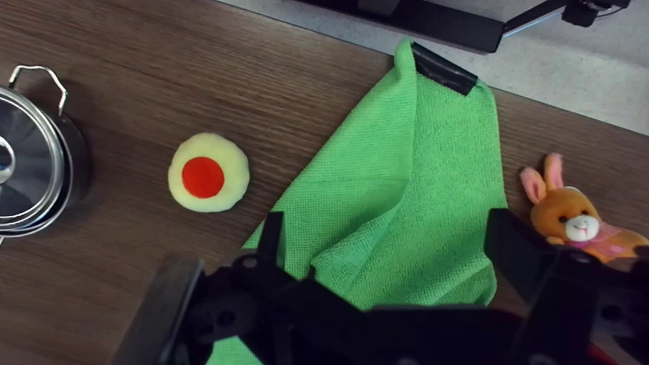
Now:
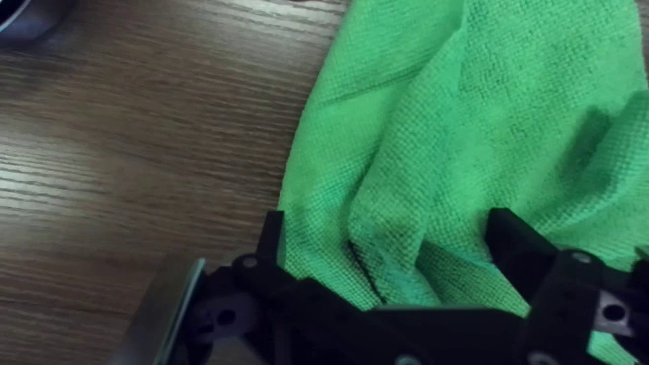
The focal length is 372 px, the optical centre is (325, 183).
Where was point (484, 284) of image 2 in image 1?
out of view
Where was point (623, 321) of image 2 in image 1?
on the gripper
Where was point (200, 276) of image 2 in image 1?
on the gripper
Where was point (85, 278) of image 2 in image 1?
[69, 341]
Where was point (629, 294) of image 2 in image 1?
on the gripper
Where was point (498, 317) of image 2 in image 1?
on the gripper
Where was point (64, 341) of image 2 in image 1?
out of view
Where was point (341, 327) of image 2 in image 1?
on the gripper
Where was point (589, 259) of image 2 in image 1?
on the gripper
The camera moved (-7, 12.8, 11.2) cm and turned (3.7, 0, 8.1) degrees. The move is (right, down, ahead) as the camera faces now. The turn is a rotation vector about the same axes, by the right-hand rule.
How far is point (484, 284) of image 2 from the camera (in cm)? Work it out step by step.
Same point in image 1: out of view, so can't triangulate
Depth by eye ≈ 15.8 cm
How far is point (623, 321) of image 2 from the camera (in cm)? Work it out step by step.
Same point in image 1: it moves with the camera, so can't triangulate
Depth by eye ≈ 11.3 cm
